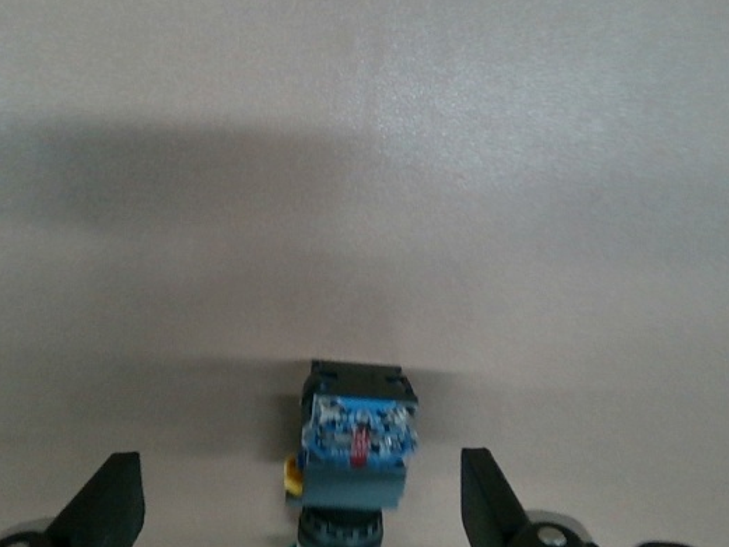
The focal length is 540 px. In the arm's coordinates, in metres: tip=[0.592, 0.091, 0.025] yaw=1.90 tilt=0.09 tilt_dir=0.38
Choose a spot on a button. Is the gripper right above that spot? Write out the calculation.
Button: at (357, 462)
Where the gripper would land: (302, 452)
Gap right in the image ~ 0.018 m
Gap up in the image ~ -0.004 m
Image right, in the arm's axes = (cos(yaw), sin(yaw)) = (cos(1.90), sin(1.90)) = (-0.323, 0.946)
Image up, in the arm's axes = (-sin(yaw), cos(yaw)) = (-0.946, -0.323)
Move = gap right * image right + gap up * image up = 0.018 * (-0.323, 0.946) + (-0.004) * (-0.946, -0.323) = (-0.002, 0.018) m
Target = tip + move = (0.592, 0.091) + (-0.002, 0.018) = (0.590, 0.109) m
Distance to move = sqrt((-0.002)**2 + 0.018**2) = 0.018 m
Lined up (within 0.02 m)? 0.018 < 0.02, so yes
